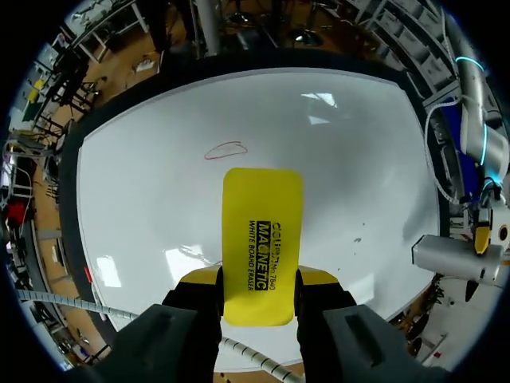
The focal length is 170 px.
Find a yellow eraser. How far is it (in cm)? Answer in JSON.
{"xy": [263, 199], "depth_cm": 9.3}
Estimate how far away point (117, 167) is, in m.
0.228
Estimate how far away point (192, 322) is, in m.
0.046
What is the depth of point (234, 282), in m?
0.086
